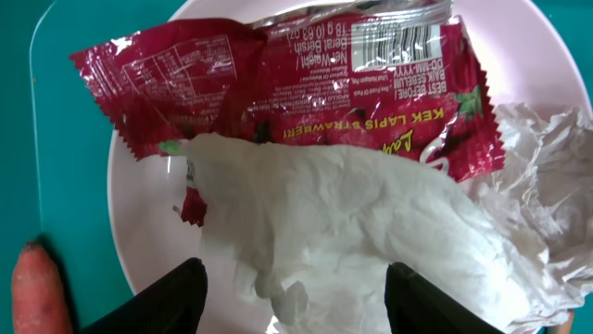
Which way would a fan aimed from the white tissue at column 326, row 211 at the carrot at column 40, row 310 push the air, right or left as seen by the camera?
left
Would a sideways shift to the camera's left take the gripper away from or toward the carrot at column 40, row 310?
toward
